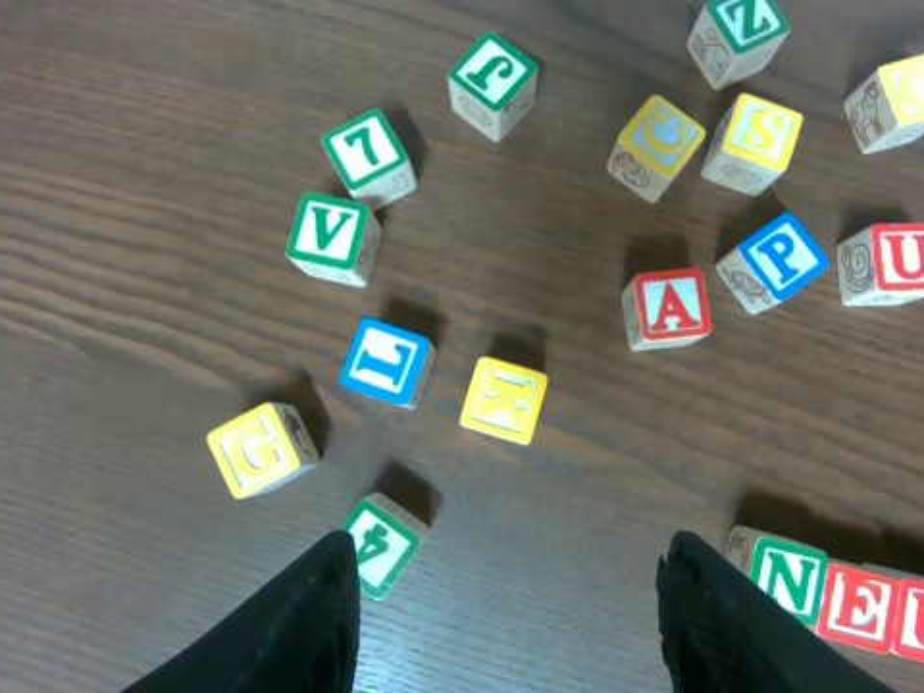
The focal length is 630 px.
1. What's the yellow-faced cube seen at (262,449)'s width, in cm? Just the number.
3.7
